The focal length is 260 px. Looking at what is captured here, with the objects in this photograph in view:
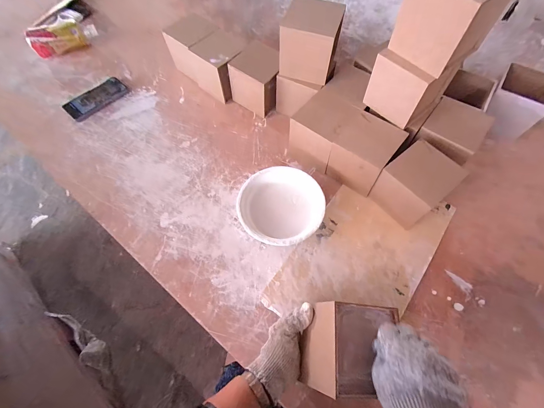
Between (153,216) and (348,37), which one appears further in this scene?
(348,37)

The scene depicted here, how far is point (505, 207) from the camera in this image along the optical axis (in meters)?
0.56

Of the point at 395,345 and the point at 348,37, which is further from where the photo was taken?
the point at 348,37

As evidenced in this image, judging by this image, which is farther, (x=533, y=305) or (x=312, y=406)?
(x=533, y=305)

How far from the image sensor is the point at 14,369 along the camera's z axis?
97.1 centimetres

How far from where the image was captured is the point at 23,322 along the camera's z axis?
3.602 feet

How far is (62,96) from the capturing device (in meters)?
0.75

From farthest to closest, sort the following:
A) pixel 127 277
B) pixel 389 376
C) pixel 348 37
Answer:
1. pixel 127 277
2. pixel 348 37
3. pixel 389 376

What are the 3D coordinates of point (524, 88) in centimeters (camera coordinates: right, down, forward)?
(60.5, -27.7, 60.6)

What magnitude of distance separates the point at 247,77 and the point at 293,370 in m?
0.61

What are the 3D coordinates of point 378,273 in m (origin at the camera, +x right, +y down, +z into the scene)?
(0.209, 0.135, 0.500)

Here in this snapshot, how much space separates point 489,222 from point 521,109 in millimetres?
269

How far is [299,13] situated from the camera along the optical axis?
503 mm

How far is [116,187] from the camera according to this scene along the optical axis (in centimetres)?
61.0

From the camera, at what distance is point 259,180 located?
1.812ft

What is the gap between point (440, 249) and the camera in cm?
51.7

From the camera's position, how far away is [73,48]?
0.81 metres

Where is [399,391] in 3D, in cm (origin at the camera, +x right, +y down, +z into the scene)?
(13.2, 19.4, 26.4)

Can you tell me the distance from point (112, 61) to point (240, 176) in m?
0.58

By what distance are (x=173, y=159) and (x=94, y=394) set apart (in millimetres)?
1052

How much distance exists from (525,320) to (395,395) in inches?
15.01

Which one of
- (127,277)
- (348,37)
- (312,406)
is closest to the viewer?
(312,406)

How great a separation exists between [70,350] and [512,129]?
174.4 centimetres
